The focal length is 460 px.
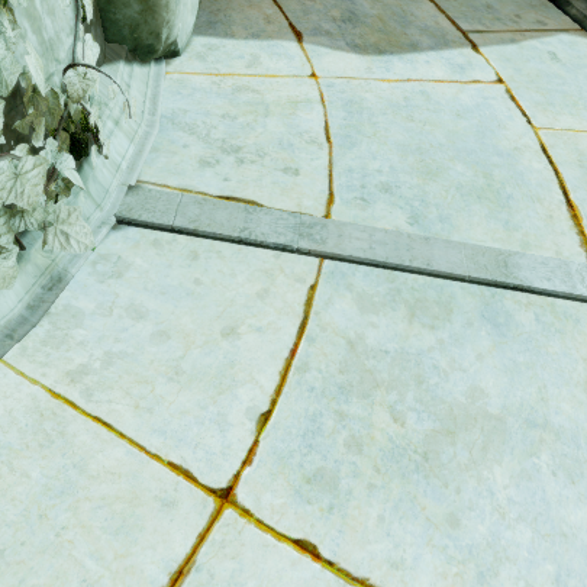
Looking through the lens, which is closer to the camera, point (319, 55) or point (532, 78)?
point (319, 55)

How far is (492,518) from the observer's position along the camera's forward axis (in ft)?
5.61

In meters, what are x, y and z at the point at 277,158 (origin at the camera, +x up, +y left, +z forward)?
(0.76, 0.09, 2.58)

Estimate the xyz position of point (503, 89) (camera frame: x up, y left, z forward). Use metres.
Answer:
(1.48, -1.51, 3.37)

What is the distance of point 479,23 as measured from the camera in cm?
390

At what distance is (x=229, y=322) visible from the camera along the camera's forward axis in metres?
1.97

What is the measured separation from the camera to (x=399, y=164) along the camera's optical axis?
2.72m

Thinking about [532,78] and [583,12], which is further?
[583,12]

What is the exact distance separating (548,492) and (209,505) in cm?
125

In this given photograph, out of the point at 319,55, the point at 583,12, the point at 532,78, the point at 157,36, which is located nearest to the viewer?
the point at 157,36

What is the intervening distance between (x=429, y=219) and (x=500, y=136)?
3.34ft

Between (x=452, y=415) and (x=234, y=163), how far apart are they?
5.43 feet

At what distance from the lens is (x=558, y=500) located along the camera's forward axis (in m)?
1.79

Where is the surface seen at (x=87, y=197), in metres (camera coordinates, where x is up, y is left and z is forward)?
(0.45, 0.96, 2.10)

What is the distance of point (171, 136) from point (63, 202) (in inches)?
33.0

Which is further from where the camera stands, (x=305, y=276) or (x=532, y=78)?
(x=532, y=78)

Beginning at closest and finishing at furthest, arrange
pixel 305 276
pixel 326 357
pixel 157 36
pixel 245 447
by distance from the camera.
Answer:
pixel 245 447
pixel 326 357
pixel 305 276
pixel 157 36

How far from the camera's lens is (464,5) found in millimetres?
4068

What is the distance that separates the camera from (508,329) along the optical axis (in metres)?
2.18

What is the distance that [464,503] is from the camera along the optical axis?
172cm

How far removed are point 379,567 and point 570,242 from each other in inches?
77.7

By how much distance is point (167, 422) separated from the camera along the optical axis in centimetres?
170

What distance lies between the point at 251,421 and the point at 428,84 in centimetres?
269
